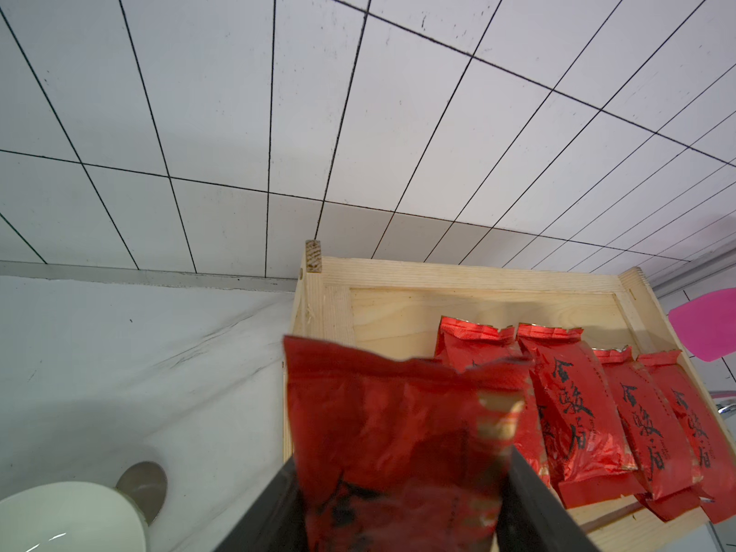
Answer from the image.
How far is the spot at pixel 673,103 from where the picture was taken (millimetres)?
254 mm
Need depth of the spot at pixel 69,503 from the camera. Answer in millimetres.
233 mm
Relative to the camera, is the spot at pixel 83,342 farther off than the spot at pixel 214,19? Yes or no?
yes
Work out how much farther the spot at pixel 203,402 lies from the camera than the spot at pixel 306,428 does. Answer in millimetres.
259 mm
The spot at pixel 66,313 is less than 700 mm from camera, true? Yes or no?
yes
What's the length of the vector from the spot at pixel 83,342 to the spot at pixel 69,503 (millimetres)?
144 mm
